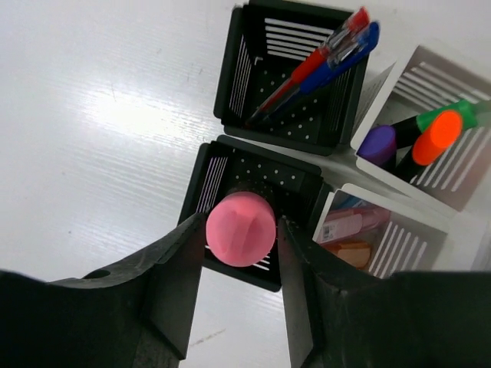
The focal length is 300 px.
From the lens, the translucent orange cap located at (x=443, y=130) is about 18.4 cm away.
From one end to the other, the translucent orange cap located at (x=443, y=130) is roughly 4.2 cm.
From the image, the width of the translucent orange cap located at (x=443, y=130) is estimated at 1.8 cm.
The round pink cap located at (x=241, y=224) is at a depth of 16.7 cm.
